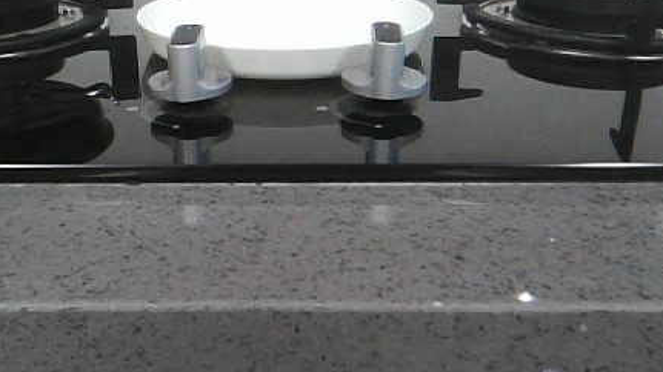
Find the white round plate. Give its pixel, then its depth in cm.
(243, 19), 55.6 cm
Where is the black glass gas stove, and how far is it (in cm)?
(69, 76), 83.5 cm
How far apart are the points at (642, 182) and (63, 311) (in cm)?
23.1
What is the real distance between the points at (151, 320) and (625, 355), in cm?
14.9
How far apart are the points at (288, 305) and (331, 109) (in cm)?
19.5
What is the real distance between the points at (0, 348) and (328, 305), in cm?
10.4
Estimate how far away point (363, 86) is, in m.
0.35
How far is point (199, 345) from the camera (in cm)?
23.6
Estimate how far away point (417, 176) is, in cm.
30.9
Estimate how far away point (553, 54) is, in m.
0.46
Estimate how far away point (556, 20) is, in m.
0.48
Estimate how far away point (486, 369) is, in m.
0.24
